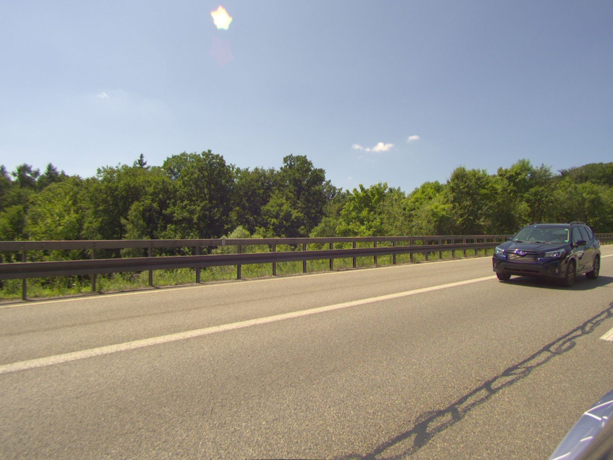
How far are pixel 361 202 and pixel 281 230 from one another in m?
27.3

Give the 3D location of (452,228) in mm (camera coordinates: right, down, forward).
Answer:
(12693, -107, 33683)

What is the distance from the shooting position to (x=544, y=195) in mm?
48347

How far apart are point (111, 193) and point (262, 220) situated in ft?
79.7

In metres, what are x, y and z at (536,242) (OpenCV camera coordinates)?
(6.37, 0.34, 10.84)

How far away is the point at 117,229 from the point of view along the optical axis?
2225 inches

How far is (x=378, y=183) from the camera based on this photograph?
3658 centimetres

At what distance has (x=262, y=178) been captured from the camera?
2825 inches

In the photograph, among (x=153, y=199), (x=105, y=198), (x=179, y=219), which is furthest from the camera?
(x=105, y=198)

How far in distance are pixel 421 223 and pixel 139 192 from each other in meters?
51.0

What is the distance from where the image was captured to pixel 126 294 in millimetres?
8138

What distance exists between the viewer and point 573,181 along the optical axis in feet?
197

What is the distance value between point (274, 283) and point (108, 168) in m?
61.0

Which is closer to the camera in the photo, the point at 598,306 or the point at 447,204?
the point at 598,306

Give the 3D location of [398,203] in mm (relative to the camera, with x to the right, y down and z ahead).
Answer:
(7696, -2108, 32223)

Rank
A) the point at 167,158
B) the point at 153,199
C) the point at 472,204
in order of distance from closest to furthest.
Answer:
the point at 472,204 → the point at 153,199 → the point at 167,158

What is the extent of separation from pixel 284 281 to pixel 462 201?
29166mm

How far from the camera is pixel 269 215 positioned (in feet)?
209

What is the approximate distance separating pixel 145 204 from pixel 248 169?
21511mm

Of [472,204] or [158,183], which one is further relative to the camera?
[158,183]

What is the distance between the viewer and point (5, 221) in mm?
57180

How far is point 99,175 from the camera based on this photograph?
198 feet

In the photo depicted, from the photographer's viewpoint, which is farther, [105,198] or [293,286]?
[105,198]
